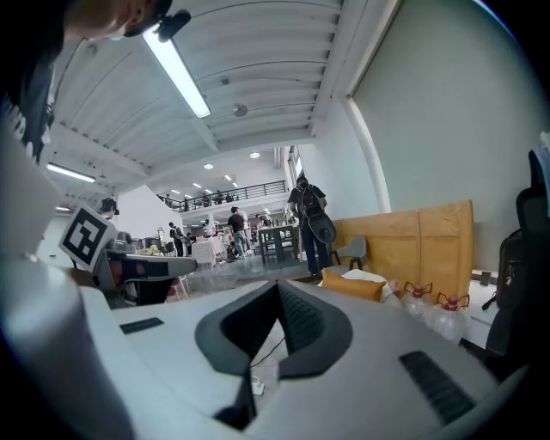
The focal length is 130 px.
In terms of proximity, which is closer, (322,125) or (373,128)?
(373,128)

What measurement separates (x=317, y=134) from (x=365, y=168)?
4.696ft

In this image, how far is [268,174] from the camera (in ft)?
15.35

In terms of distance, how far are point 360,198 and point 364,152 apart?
0.54 metres

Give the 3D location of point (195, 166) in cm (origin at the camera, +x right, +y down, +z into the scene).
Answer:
(-172.4, -106.9, 239.8)

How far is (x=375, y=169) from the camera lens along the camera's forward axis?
1.15 metres

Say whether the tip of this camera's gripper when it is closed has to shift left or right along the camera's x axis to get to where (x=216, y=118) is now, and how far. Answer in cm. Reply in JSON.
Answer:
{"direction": "left", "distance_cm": 92.6}

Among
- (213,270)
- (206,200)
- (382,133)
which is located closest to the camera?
(382,133)

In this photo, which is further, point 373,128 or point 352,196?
point 352,196

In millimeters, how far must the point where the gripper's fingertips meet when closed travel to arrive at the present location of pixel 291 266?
2367

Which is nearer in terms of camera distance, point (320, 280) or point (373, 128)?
point (373, 128)

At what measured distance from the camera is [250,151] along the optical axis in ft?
7.94

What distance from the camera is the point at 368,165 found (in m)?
1.16

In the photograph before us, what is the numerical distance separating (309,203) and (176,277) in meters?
1.89

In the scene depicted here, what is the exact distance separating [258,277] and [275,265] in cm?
44.5

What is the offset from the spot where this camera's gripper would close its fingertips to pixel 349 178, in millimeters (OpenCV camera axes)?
(972, -559, 1444)

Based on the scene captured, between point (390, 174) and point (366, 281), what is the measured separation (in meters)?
1.07

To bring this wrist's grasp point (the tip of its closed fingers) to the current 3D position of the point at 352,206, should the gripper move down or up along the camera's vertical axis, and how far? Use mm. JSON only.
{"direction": "up", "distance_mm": 184}

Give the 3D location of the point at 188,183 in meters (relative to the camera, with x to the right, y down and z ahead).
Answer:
(-3.279, -1.232, 4.224)

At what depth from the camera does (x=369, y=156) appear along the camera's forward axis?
1.17 metres

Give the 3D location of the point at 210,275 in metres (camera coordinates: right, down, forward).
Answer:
(-1.359, 1.226, 2.387)

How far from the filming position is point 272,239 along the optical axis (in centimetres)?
289.1

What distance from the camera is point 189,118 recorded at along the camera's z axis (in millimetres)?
1352

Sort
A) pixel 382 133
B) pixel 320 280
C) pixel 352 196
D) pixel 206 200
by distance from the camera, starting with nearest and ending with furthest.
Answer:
pixel 382 133 < pixel 352 196 < pixel 320 280 < pixel 206 200

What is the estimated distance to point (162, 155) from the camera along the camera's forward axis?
2.04 m

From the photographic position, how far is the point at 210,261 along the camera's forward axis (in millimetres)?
2925

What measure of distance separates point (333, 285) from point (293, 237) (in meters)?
1.94
